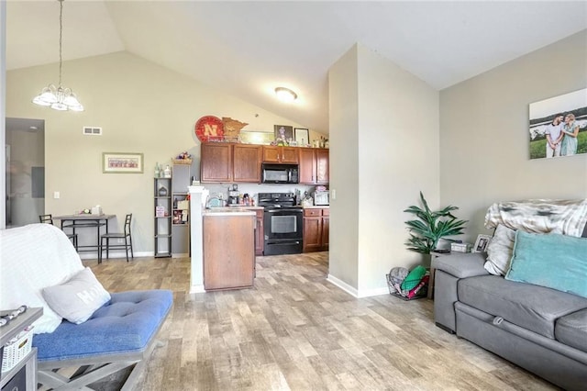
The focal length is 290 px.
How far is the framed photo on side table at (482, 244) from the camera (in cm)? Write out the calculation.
Opposite edges: (484, 234), (477, 252)
Physical span ≈ 20.0 cm
Apparent span = √((484 - 477)² + (252 - 234)²) = 19 px
Distance from the camera = focal length × physical span / apparent span = 290 × 20.0 / 19 = 305.3 cm
